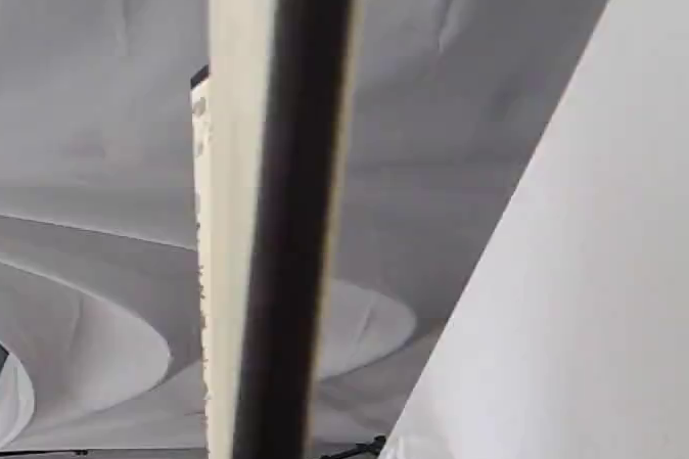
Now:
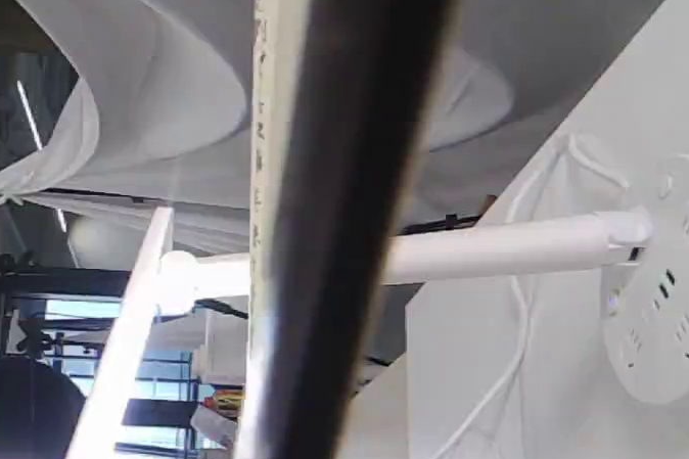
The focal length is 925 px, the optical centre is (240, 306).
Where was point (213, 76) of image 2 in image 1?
[136, 335]
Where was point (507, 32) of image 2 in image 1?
[396, 269]
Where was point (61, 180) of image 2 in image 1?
[4, 444]
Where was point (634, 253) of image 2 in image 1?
out of view
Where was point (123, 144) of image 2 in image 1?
[60, 404]
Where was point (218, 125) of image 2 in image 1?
[148, 375]
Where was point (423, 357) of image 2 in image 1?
out of view
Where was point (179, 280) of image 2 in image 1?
out of view
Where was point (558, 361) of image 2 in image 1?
out of view
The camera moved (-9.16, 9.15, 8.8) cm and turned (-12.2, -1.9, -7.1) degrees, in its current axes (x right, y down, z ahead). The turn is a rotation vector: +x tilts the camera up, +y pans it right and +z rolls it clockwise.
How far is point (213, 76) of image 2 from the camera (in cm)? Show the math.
Same point in image 1: (136, 335)
Lens distortion: small
Without the rotation = (136, 335) rotated by (12.2, 1.9, 7.1) degrees = (175, 125)
Parallax in y = 125 − 76 = 49 px
Pixels from centre = 125 − 306 = -181 px
Depth = (focal length × move down − pixels from centre × move ahead) / parallax = (925 × 9.15 − (-181) × 8.8) / 49 = (8463.75 − (-1592.8)) / 49 = 10056.55 / 49 = 205.2 cm
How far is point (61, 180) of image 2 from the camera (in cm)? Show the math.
Same point in image 1: (4, 444)
Lens distortion: small
Without the rotation = (4, 444) rotated by (12.2, 1.9, 7.1) degrees = (35, 218)
Parallax in y = 218 − 180 = 38 px
Pixels from centre = 218 − 306 = -88 px
Depth = (focal length × move down − pixels from centre × move ahead) / parallax = (925 × 9.15 − (-88) × 8.8) / 38 = (8463.75 − (-774.4)) / 38 = 9238.15 / 38 = 243.1 cm
